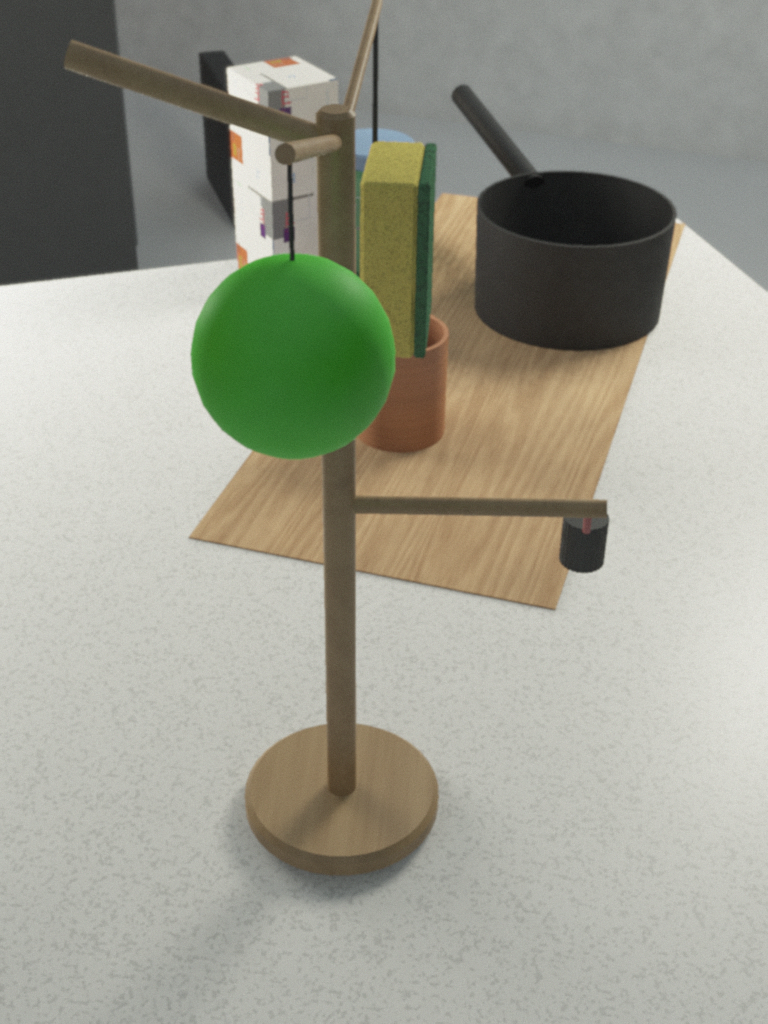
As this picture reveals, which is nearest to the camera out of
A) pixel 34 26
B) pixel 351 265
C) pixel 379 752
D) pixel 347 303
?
pixel 347 303

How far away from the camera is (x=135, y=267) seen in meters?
2.612

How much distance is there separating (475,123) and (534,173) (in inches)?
4.33

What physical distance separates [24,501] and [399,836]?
1.359 ft

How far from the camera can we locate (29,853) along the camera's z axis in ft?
2.346

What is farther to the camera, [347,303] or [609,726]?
[609,726]

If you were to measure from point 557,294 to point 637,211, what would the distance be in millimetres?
158

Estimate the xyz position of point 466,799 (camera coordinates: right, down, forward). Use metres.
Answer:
(0.044, 0.155, 0.749)

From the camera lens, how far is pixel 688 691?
823 millimetres

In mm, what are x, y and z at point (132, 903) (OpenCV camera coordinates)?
(-125, 194, 689)

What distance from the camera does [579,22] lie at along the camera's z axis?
3.562 metres

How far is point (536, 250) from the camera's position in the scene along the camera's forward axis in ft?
3.698

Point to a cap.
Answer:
(583, 545)

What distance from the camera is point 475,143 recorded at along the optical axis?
144.96 inches

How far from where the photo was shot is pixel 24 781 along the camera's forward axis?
757 mm

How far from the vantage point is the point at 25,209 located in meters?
2.490

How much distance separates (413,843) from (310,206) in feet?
2.224

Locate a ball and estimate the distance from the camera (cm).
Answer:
[292,356], 42.1 cm

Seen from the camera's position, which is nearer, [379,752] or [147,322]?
[379,752]
